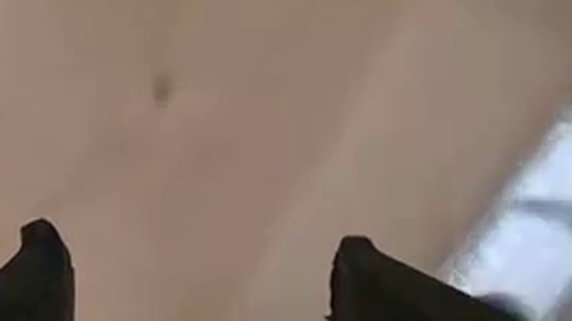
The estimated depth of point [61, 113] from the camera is 16.3 cm.
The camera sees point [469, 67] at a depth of 15.4 cm.
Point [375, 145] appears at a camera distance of 15.2 cm.
